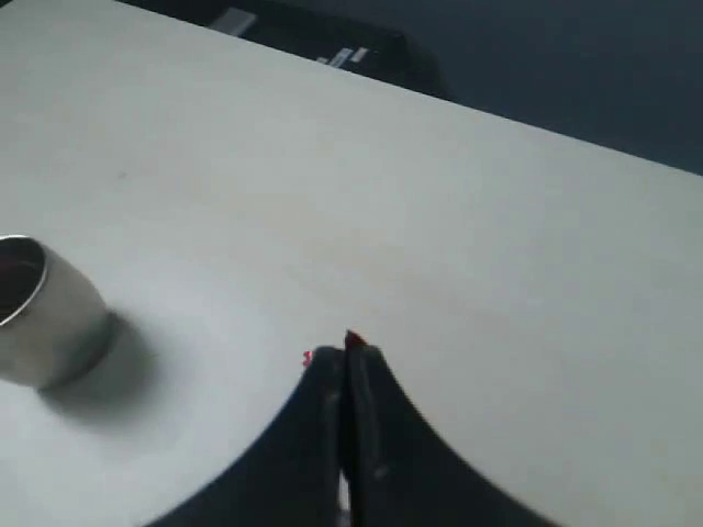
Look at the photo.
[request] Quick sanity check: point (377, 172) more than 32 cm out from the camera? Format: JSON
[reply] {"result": true}
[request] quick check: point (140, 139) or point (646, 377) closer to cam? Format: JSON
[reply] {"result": "point (646, 377)"}
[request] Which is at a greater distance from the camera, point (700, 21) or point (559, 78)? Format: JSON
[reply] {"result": "point (559, 78)"}
